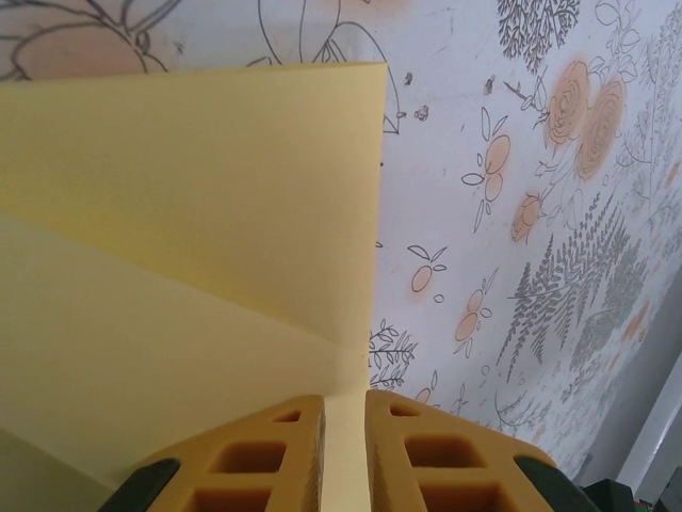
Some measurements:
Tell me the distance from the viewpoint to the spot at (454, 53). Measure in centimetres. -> 9.2
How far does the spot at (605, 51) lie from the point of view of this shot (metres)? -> 0.145
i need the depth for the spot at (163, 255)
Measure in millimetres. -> 60
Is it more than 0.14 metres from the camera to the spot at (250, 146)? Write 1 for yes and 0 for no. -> 0
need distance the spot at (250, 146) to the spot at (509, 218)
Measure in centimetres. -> 10.5
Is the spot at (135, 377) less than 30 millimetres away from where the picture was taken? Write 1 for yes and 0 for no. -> 0
